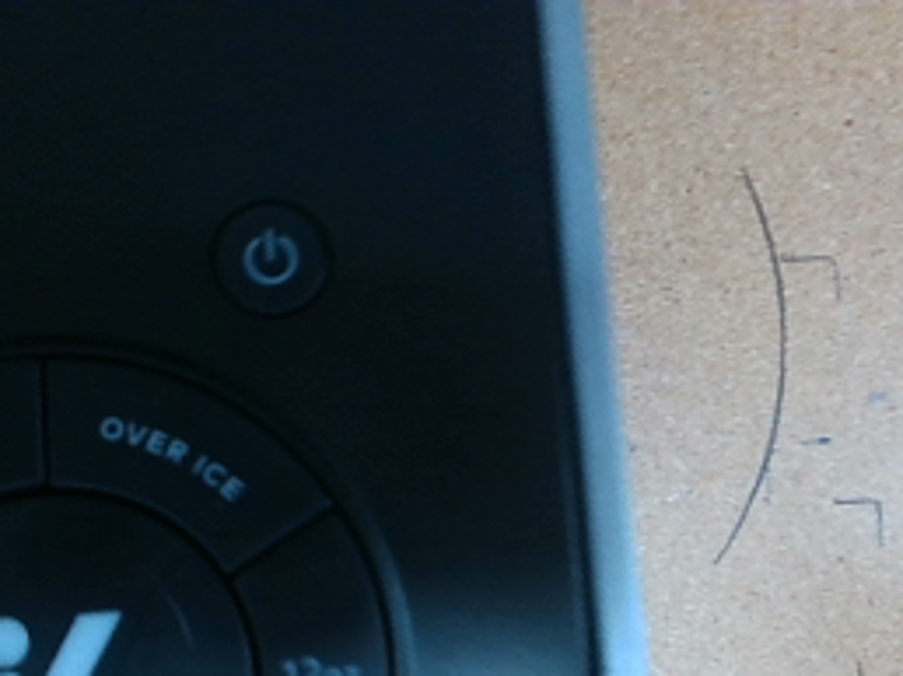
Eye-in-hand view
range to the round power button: 11.2 centimetres.
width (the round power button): 1.1 centimetres.
